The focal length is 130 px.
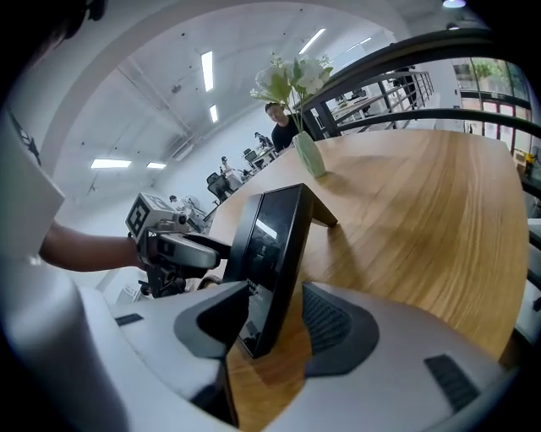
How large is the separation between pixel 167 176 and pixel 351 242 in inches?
235.23

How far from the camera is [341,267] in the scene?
13.9 centimetres

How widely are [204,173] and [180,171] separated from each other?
1.01 metres

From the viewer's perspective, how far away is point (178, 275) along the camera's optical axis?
20.0 centimetres

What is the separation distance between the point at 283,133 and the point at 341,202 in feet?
4.92

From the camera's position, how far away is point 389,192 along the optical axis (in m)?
0.16

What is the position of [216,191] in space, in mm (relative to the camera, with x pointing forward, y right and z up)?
(2765, -1286, 641)

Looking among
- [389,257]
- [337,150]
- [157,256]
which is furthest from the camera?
[337,150]

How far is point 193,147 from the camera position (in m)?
4.10

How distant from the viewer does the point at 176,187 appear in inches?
166.34

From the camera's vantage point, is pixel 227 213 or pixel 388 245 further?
pixel 227 213

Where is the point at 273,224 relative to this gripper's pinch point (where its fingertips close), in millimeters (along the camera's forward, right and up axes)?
(32, 8, 46)

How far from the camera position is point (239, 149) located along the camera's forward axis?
4.62 m

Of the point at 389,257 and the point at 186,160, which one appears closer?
the point at 389,257

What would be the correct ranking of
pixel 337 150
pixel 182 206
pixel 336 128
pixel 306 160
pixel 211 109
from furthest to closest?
pixel 182 206 > pixel 211 109 > pixel 336 128 > pixel 337 150 > pixel 306 160

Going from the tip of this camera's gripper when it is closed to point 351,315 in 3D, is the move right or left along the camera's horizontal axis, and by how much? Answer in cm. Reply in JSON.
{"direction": "right", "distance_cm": 4.5}

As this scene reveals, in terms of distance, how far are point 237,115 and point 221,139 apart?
1264 millimetres

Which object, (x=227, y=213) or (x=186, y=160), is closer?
(x=227, y=213)

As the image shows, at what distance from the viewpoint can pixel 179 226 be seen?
8.57 inches

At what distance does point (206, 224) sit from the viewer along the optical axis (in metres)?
4.30

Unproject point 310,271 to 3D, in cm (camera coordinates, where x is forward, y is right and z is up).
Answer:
(16.2, 5.1, -7.1)

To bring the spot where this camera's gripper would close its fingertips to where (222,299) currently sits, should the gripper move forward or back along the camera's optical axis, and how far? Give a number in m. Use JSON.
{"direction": "back", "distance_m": 0.042}

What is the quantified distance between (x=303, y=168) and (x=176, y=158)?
18.310ft

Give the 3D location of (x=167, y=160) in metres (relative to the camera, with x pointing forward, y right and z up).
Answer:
(3.745, -3.926, 2.183)

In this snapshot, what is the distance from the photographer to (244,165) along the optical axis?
4.79m

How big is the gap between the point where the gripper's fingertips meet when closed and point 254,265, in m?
0.04

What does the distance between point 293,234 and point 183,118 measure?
197.98 inches
